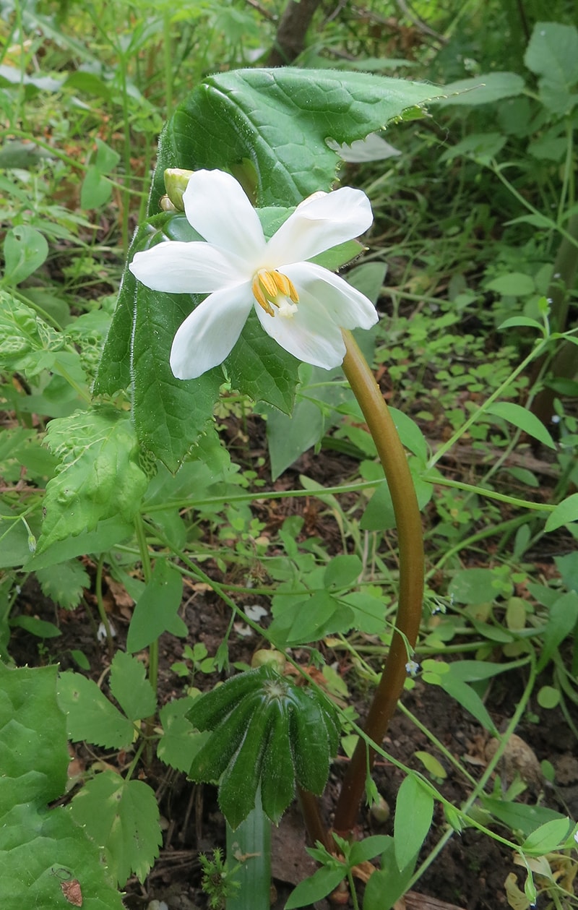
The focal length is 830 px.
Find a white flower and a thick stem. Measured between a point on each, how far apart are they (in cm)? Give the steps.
White flower: pixel (259, 274), depth: about 27.2 cm
Thick stem: pixel (407, 575), depth: about 35.5 cm
Gap in the image plane: about 12.6 cm
Depth gap = 35.5 - 27.2 = 8.3 cm
Distance = sqrt(gap in the image plane^2 + depth gap^2) = sqrt(12.6^2 + 8.3^2) = 15.1 cm
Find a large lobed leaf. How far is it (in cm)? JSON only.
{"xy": [280, 175], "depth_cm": 29.2}
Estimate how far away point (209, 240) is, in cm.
26.4
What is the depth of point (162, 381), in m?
0.284
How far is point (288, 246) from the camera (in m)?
0.267
